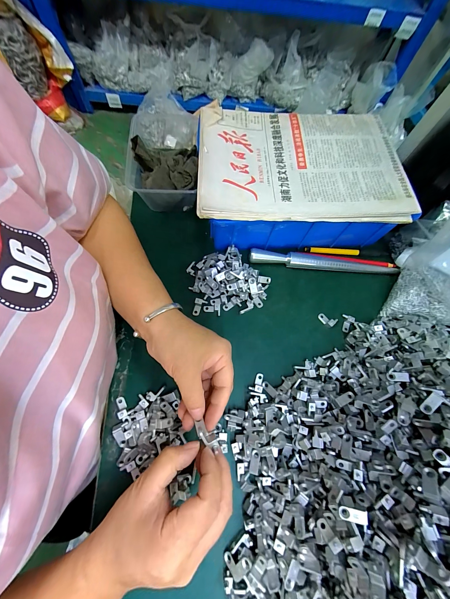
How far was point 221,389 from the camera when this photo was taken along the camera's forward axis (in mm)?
225

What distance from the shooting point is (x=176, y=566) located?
5.97 inches

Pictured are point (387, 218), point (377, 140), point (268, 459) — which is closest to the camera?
point (268, 459)

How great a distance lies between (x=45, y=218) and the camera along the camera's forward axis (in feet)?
0.532

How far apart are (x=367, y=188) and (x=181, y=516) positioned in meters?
0.393

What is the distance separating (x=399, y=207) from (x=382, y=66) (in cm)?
151.1

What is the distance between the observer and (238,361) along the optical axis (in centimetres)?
30.5

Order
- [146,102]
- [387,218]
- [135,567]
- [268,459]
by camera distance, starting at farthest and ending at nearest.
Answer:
1. [146,102]
2. [387,218]
3. [268,459]
4. [135,567]

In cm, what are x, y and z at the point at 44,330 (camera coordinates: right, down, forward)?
(-13.3, 2.3, 16.9)

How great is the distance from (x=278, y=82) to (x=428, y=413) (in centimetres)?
189.1

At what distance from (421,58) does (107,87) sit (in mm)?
1942

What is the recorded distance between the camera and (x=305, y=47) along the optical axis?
4.015 feet

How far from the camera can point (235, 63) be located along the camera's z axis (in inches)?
57.17

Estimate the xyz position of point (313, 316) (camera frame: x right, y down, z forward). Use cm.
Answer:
(13.0, 2.4, 33.5)

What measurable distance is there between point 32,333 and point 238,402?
0.225 meters

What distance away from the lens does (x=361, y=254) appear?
1.228ft

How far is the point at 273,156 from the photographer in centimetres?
31.6

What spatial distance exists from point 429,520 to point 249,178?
1.231ft

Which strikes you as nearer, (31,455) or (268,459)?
(31,455)

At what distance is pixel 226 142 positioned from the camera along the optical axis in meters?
0.323

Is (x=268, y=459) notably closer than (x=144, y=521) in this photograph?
No

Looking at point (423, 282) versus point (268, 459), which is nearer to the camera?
point (268, 459)

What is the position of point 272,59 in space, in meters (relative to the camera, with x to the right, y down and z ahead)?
(0.273, -1.375, 1.307)
